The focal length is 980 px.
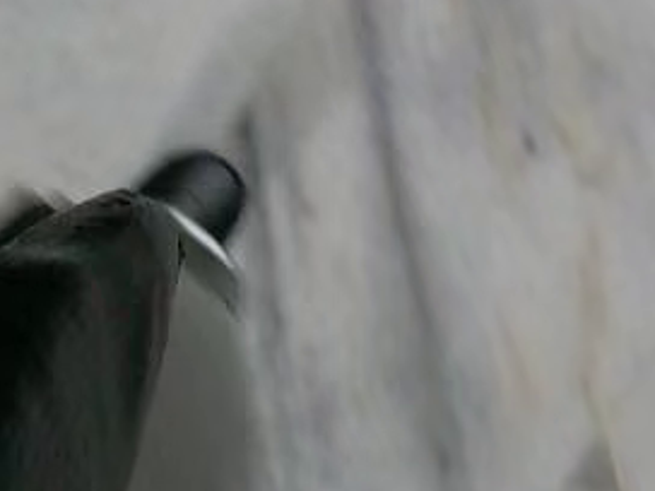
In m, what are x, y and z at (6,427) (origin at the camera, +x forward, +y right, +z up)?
(0.066, -0.021, -0.012)

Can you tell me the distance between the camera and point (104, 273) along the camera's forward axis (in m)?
0.082

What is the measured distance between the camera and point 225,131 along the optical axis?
2.035ft

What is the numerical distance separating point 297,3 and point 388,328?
0.219 m

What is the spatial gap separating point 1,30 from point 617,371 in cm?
45.6

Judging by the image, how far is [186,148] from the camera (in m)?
0.620

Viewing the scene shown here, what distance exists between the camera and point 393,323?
0.646 m

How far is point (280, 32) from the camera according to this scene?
2.014ft

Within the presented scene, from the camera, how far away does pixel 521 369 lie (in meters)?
0.655

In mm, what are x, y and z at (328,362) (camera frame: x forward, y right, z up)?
(647, 1, -75)

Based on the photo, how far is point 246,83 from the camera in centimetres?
61.7

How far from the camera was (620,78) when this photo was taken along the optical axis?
632 mm

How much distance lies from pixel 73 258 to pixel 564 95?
588mm

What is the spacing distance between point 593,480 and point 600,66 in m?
0.283

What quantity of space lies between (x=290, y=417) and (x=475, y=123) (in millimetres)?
227

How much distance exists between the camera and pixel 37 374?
0.070m

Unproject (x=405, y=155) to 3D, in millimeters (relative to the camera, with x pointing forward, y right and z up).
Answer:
(631, 51, 59)
